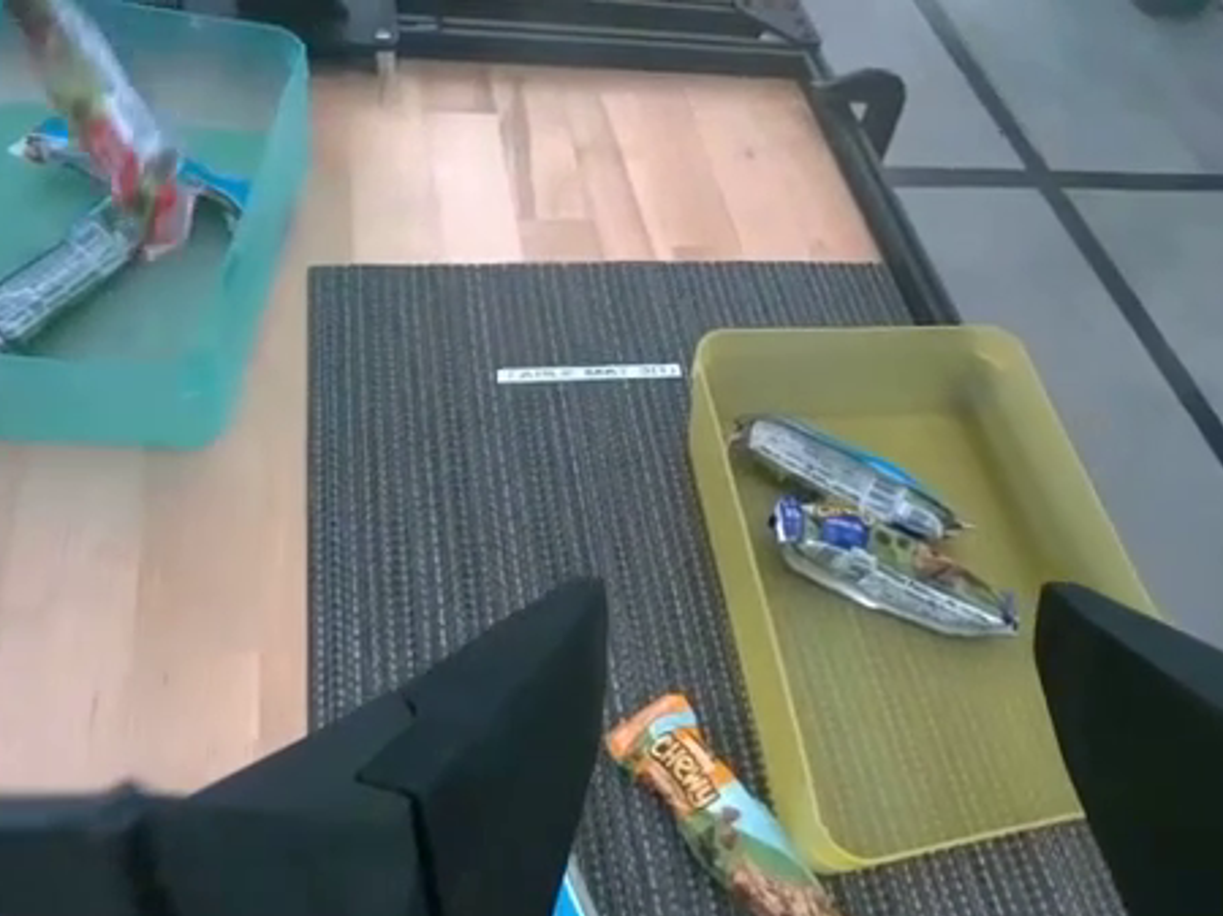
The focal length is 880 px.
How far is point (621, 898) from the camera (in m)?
0.346
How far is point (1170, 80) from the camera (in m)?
2.767
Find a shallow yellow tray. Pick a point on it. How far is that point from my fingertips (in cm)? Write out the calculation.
Where the fingertips would meet: at (826, 632), depth: about 10.9 cm
Shallow yellow tray: at (900, 718), depth: about 41.4 cm
Forward = object depth - fingertip depth = 41.4 - 10.9 = 30.5 cm
Right of the fingertips: about 6.5 cm
Down from the fingertips: about 9.3 cm
Total distance = sqrt(forward^2 + right^2 + down^2) = sqrt(30.5^2 + 6.5^2 + 9.3^2) = 32.5 cm
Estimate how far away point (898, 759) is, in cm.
40.3
